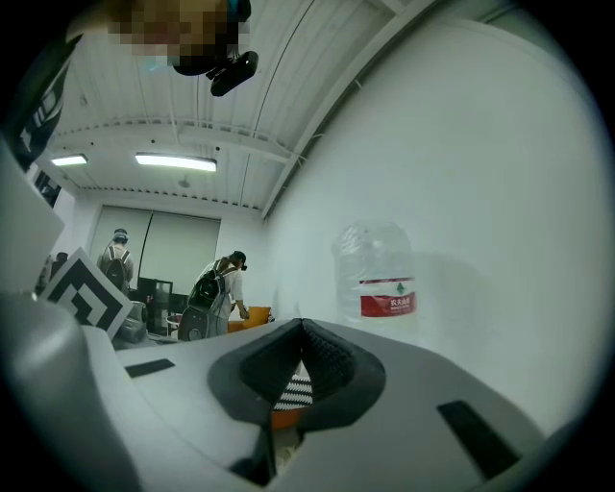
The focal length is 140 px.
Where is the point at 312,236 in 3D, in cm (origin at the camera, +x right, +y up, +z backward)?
(6.1, 9.4, -132.9)

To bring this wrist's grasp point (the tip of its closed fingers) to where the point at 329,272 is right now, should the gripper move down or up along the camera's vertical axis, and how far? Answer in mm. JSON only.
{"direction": "down", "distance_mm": 133}

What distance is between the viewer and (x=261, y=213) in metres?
3.27

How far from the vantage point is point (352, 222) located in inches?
34.62

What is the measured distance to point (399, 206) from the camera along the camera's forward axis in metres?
0.59

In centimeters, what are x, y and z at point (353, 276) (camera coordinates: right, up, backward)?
(13.8, -8.7, -41.2)

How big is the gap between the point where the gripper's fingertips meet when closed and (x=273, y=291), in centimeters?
230.3

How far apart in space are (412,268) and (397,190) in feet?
1.38

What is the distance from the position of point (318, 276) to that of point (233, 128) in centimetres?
197.6

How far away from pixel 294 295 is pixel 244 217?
2.44 metres

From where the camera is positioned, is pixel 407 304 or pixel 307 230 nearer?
pixel 407 304

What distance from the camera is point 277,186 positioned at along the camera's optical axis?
227.1 centimetres

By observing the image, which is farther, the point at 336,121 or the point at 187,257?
the point at 187,257

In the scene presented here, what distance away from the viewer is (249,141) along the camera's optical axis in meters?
1.51

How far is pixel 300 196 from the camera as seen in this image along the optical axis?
1.74m

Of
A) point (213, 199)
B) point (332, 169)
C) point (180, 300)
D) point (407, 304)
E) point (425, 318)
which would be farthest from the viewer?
point (213, 199)

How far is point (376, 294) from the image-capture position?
1.156 feet

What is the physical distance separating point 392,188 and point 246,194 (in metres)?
2.82

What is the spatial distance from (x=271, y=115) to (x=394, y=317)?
79.41 inches

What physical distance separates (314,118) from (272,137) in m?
0.66

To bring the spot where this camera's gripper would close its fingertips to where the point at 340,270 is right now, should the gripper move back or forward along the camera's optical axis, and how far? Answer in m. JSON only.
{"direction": "forward", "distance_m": 0.360}

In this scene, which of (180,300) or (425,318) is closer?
(425,318)

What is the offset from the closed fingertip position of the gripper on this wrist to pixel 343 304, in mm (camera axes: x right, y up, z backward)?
(126, -129, -329)

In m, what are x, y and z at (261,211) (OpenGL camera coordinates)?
(-1.077, 0.854, -3.385)

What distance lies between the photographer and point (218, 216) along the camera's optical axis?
297.5 centimetres

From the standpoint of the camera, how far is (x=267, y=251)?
2.95m

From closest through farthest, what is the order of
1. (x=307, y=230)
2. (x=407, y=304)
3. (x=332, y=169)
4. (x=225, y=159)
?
(x=407, y=304), (x=332, y=169), (x=307, y=230), (x=225, y=159)
